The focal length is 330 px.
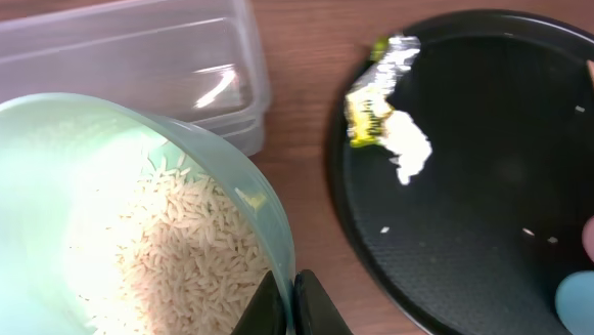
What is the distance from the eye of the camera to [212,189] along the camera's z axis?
0.372ft

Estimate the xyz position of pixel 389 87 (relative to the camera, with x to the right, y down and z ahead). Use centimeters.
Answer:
(9.3, -8.1, 33.8)

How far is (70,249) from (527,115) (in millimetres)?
408

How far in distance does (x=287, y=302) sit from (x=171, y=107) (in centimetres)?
31.7

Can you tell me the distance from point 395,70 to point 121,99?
0.289 metres

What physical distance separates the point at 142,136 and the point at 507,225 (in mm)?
325

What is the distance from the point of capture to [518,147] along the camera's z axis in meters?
0.338

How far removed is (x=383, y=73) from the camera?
33.0cm

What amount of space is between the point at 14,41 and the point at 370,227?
35.1 cm

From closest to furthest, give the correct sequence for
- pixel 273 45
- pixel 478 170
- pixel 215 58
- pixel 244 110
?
pixel 244 110
pixel 478 170
pixel 215 58
pixel 273 45

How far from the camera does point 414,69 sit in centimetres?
36.7

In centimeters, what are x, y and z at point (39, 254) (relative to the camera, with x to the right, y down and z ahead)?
(-9.2, 3.1, 11.5)

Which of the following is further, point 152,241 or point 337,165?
point 337,165

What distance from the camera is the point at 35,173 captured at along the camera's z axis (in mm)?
112

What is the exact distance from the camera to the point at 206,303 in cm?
11.3

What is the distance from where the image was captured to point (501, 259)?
30.0cm

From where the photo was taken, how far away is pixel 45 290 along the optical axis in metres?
0.114

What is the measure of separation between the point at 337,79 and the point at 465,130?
143 millimetres

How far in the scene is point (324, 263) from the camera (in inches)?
11.84

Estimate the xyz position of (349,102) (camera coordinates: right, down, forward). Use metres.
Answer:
(0.050, -0.062, 0.323)

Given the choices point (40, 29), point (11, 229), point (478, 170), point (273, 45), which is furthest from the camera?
point (273, 45)

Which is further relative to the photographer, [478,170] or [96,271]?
[478,170]

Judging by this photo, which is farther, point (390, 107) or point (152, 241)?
point (390, 107)
